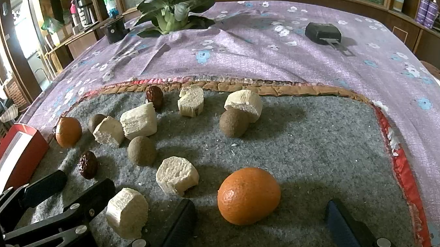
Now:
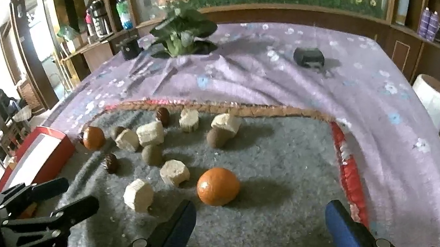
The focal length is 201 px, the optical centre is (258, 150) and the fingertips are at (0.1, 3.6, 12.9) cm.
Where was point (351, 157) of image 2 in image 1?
[400, 146]
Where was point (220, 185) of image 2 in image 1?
[254, 195]
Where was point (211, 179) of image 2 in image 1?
[240, 187]
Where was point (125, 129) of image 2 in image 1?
[106, 117]
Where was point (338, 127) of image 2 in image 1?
[379, 110]
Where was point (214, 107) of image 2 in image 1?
[222, 84]
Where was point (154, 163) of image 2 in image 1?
[146, 161]
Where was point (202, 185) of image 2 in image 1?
[226, 195]
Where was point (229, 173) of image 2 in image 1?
[265, 175]
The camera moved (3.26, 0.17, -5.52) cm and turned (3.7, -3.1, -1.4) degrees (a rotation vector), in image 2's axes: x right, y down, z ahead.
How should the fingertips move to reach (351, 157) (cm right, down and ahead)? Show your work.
Same point in image 1: (400, 146)
Lens distortion: too large to triangulate
Depth by eye ≈ 18.5 cm
Right of the camera ≈ 9.4 cm
Down from the camera ≈ 0.7 cm
From the fingertips = (right, down, depth) - fingertips = (9.4, 0.7, 18.5) - (0.1, 3.6, 12.9) = (9.3, -2.9, 5.6) cm
Between the fingers? no
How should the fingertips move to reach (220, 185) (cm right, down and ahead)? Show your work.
Same point in image 1: (254, 195)
Lens distortion: small
Corrected for the turn = (254, 195) rotated by (-3.7, 3.1, 1.4) degrees = (264, 209)
Shift in x = 264 - 220 = 44 px
Pixels from centre = 264 - 258 = 6 px
Depth = (focal length · move right - pixels from centre · move ahead) / shift = (201 · 3.26 - 6 · (-5.52)) / 44 = (655.26 - (-33.12)) / 44 = 688.38 / 44 = 15.6 cm
Right of the camera = (x - centre x) · depth / focal length = (220 - 258) · 15.6 / 201 = -2.9 cm
Down from the camera = (y - centre y) · depth / focal length = (185 - 150) · 15.6 / 201 = 2.7 cm
From the fingertips = (right, down, depth) - fingertips = (-2.9, 2.7, 15.6) - (0.1, 3.6, 12.9) = (-3.0, -0.9, 2.7) cm
Between the fingers? no
